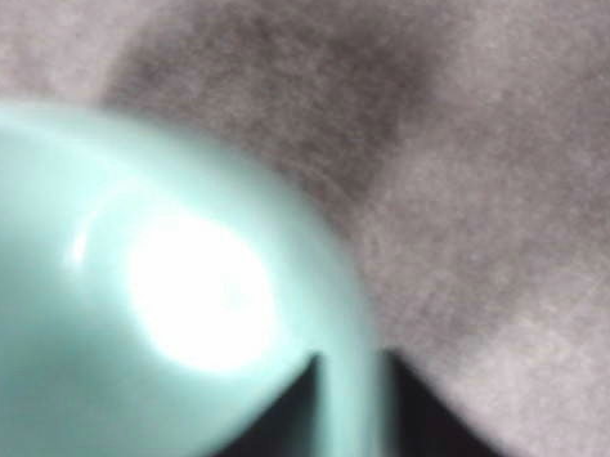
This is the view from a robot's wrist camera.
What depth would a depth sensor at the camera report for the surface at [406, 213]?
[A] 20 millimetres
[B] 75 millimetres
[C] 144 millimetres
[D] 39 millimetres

[C] 144 millimetres

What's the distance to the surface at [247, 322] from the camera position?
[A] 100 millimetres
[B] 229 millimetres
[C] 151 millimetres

[C] 151 millimetres

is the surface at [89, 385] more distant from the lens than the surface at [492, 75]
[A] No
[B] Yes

[B] Yes

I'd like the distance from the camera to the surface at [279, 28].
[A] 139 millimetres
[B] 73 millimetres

[A] 139 millimetres

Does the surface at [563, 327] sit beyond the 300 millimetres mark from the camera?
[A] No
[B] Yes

[A] No

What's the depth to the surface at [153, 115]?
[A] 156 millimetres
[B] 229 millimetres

[A] 156 millimetres

